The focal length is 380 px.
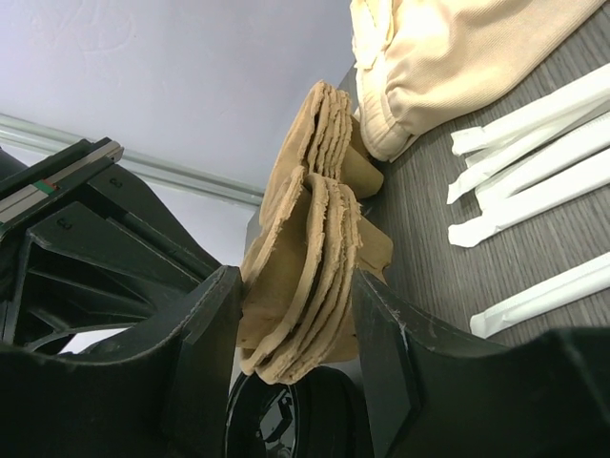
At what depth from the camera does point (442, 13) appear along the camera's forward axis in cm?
21.3

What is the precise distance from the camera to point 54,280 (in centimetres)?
14.5

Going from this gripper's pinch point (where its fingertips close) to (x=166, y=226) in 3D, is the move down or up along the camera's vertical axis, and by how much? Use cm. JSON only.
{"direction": "up", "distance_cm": 2.0}

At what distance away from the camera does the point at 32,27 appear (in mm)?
425

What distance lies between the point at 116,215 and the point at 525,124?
0.17 metres

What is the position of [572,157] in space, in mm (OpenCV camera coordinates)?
(105, -29, 146)

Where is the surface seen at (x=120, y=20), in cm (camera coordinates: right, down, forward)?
(-20.9, -23.7, 41.6)

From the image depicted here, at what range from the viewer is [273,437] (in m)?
0.24

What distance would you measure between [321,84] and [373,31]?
7.1 cm

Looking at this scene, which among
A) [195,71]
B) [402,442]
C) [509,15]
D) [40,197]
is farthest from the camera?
[195,71]

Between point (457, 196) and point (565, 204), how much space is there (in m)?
0.05

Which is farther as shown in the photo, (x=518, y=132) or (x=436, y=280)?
(x=436, y=280)

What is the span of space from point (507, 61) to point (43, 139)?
0.62m

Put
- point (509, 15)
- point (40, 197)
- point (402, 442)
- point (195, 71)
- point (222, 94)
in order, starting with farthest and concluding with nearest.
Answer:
point (222, 94) > point (195, 71) > point (509, 15) > point (40, 197) > point (402, 442)

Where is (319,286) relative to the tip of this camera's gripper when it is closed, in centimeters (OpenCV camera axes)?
(0.9, 0.5, 0.8)

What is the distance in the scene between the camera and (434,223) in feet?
0.72

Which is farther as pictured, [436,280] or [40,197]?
[436,280]

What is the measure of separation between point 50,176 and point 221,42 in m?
0.35

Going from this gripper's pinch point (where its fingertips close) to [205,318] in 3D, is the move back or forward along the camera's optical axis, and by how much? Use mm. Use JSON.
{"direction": "back", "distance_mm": 55}

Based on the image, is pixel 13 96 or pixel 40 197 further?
pixel 13 96

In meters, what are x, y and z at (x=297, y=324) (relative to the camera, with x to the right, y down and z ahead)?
(-0.003, 0.040, 0.161)

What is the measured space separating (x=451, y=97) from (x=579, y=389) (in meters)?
0.20

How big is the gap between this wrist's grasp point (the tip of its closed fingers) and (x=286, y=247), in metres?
0.02

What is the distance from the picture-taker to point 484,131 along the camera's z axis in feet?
0.57

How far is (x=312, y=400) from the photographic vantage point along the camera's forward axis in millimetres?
209

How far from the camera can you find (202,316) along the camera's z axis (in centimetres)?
9.5

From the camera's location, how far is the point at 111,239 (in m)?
0.14
